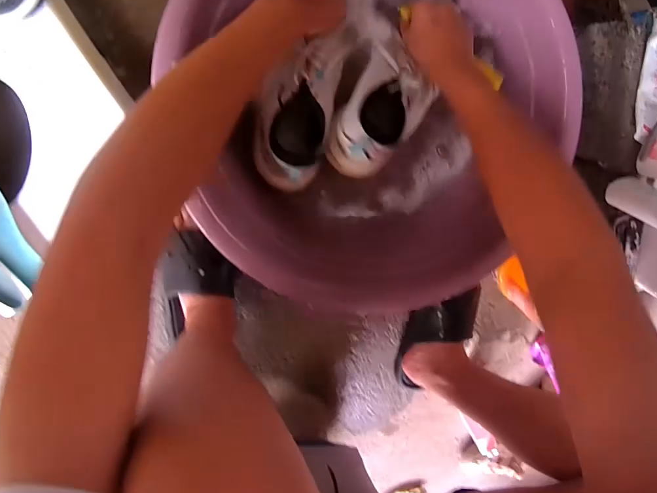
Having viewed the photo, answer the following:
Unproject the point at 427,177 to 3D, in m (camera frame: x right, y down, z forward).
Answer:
(0.137, -0.093, 0.538)

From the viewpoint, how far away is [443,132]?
0.518 m

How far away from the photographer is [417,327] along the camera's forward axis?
66.4 centimetres

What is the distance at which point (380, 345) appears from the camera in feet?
2.259

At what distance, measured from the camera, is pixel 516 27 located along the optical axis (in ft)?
1.309

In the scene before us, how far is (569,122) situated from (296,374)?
58.1 centimetres

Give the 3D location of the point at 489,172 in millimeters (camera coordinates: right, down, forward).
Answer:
(139, -62, 324)

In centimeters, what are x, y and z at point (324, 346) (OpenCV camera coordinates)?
(-0.6, 17.1, 67.0)

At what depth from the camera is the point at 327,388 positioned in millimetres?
722

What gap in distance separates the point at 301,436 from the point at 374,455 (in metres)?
0.206

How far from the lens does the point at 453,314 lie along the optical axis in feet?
1.964

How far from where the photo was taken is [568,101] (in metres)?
0.395

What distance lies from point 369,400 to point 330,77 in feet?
1.960

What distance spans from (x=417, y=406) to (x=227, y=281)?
0.498 m

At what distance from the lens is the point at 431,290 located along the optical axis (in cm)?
43.4

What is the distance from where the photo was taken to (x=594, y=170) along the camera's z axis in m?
0.473
